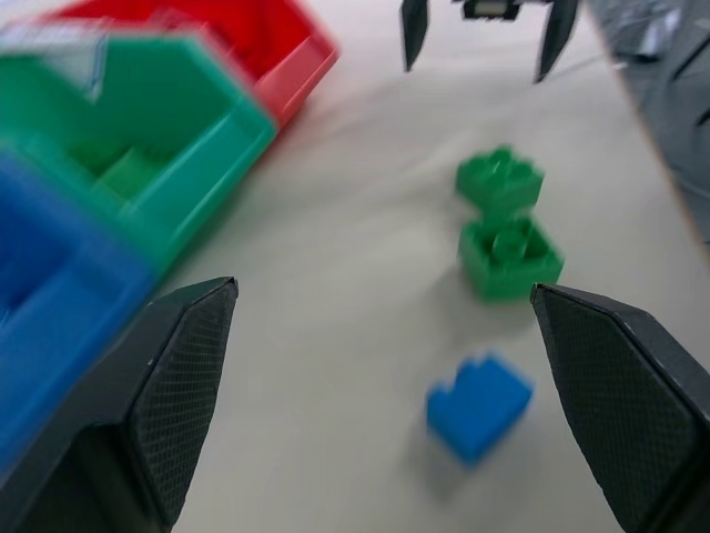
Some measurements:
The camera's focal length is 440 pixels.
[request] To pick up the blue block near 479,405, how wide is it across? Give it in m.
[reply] Close to 0.022 metres.
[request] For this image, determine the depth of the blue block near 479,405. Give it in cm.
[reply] Maybe 14.2 centimetres.
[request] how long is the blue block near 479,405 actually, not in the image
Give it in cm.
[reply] That's around 3.4 centimetres.
